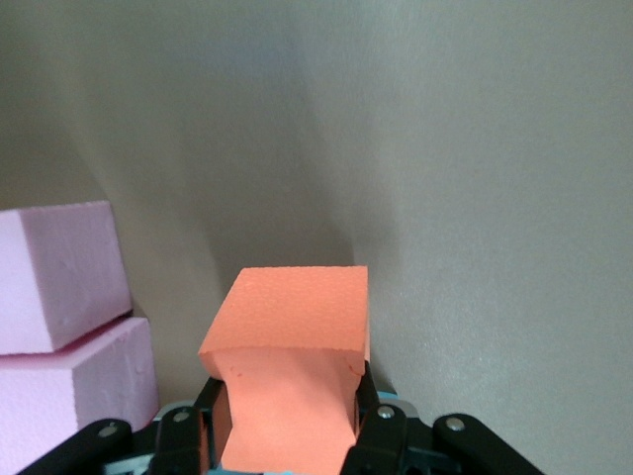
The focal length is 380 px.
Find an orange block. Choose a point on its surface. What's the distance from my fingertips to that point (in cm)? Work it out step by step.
Where the fingertips would meet: pixel (293, 378), depth ≈ 16.4 cm
Orange block: pixel (287, 340), depth ≈ 12.4 cm
Forward = object depth - fingertip depth = 12.4 - 16.4 = -4.0 cm
Right of the fingertips ≈ 0.1 cm
Down from the fingertips ≈ -2.7 cm
Distance = √(forward² + right² + down²) = √((-4.0)² + 0.1² + (-2.7)²) = 4.8 cm
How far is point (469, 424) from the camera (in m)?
0.105
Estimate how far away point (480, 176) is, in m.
0.187
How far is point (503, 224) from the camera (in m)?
0.190
